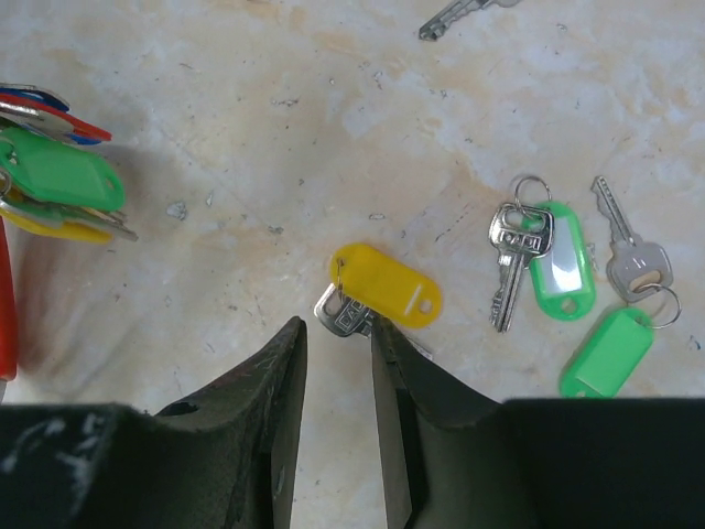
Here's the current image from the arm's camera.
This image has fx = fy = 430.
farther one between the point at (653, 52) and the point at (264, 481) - The point at (653, 52)
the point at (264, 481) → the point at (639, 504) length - 0.057 metres
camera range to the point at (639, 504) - 0.030 metres
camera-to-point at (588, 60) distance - 0.176 metres
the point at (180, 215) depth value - 0.184 metres
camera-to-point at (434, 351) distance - 0.181 metres
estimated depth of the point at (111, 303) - 0.186 metres
